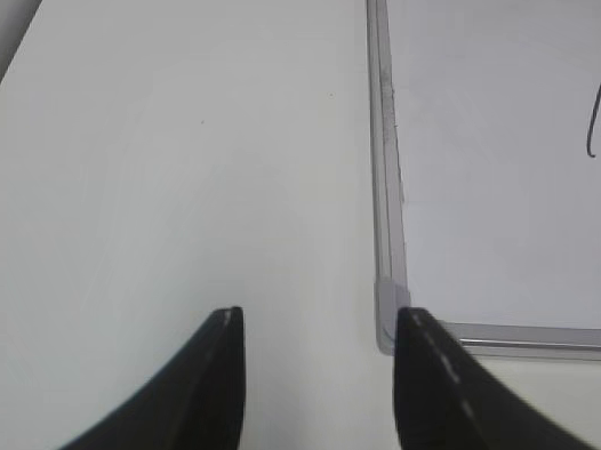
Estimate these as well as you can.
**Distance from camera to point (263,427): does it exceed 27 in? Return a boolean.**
false

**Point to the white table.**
(162,151)

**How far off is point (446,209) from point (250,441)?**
approximately 8.0 in

